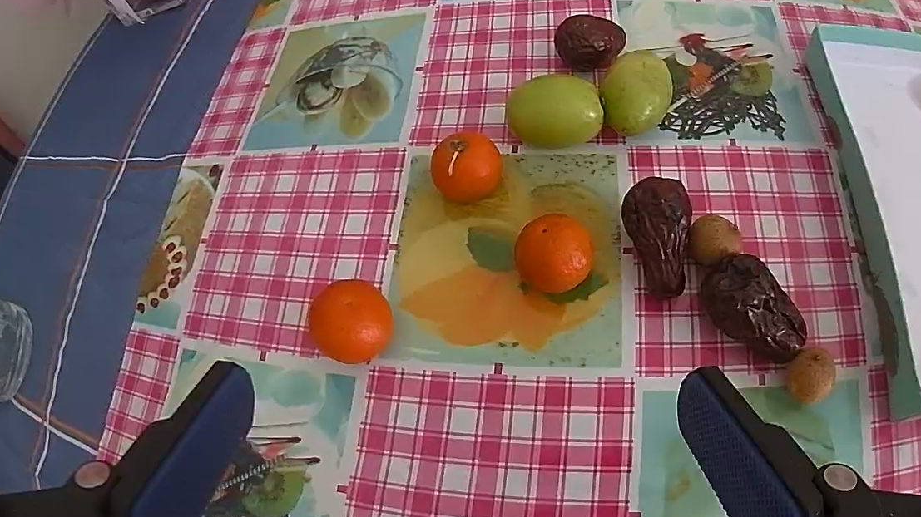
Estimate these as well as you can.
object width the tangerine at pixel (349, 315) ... 3.8cm
